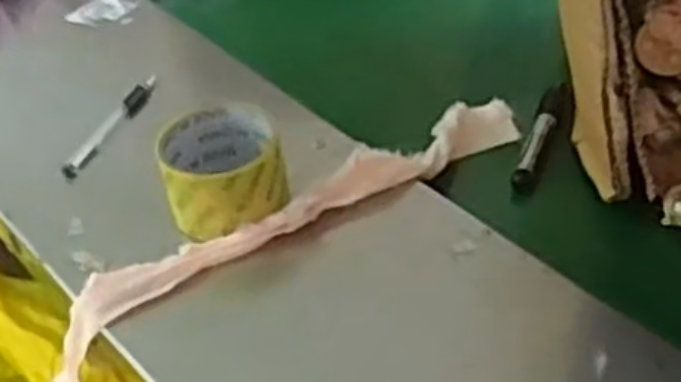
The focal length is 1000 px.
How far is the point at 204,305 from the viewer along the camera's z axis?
2.131 feet

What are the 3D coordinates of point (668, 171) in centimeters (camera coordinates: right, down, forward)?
(23.2, -1.4, 70.0)

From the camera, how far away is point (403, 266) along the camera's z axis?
0.658m

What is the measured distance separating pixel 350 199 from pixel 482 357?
16.6 centimetres

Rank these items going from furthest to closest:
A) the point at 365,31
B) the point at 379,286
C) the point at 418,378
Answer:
the point at 365,31 > the point at 379,286 > the point at 418,378

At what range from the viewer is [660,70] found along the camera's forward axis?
702 mm

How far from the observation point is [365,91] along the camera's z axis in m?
1.256

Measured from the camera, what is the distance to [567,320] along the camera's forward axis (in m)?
0.593

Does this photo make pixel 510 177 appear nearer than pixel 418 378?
No

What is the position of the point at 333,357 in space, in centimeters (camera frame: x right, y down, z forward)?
(-0.4, 10.1, 60.4)

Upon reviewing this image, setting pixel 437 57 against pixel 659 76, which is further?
pixel 437 57

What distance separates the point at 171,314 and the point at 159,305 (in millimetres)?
12

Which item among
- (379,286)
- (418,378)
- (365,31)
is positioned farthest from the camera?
(365,31)

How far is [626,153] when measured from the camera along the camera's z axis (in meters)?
0.668

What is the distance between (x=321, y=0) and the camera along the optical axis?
1.203 metres

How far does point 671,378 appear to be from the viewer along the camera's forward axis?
553 mm

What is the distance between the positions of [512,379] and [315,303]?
142 millimetres

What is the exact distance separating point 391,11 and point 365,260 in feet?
2.058

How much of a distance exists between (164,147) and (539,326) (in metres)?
0.284

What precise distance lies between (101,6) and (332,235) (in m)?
0.394

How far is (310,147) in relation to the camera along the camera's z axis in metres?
0.767

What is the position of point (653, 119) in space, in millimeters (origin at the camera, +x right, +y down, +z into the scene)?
(216, -49, 685)

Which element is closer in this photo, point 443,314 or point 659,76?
point 443,314
